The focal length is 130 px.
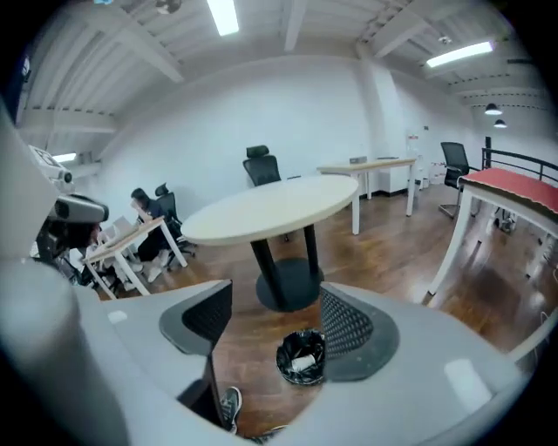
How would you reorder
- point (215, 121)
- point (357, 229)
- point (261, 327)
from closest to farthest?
point (261, 327) < point (357, 229) < point (215, 121)

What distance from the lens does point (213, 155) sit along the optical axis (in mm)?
1615

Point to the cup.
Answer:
(304, 360)

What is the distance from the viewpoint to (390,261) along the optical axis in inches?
30.75

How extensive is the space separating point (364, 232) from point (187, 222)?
4.892 ft

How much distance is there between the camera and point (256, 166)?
63.73 inches

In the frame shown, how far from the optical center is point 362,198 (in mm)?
2044

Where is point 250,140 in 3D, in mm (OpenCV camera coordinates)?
(-374, -1040, 1592)

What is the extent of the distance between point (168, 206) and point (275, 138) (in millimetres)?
1787

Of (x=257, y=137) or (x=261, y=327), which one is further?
(x=257, y=137)

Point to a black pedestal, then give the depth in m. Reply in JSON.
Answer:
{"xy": [284, 279], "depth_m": 0.949}

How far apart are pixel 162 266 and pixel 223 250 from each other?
1026 mm

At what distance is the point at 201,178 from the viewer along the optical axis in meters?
1.708

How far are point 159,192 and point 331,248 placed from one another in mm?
2401

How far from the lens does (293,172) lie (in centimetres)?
179.9

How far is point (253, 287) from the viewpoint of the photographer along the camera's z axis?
947mm

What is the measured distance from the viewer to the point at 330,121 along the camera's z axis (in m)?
1.538

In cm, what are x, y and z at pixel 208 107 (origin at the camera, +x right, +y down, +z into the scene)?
(-95.6, -151.8, 135.1)

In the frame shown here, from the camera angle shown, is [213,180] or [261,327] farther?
[213,180]
